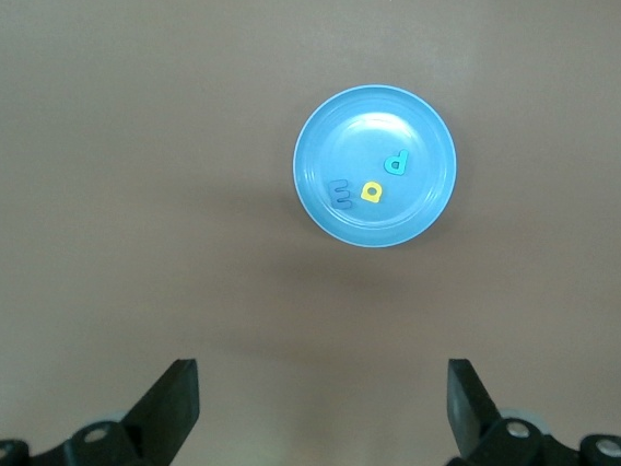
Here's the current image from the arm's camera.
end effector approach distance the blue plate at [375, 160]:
37.4 cm.
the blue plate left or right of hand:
Right.
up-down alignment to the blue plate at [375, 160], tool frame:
9.0 cm up.
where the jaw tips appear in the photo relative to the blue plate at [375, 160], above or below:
Below.
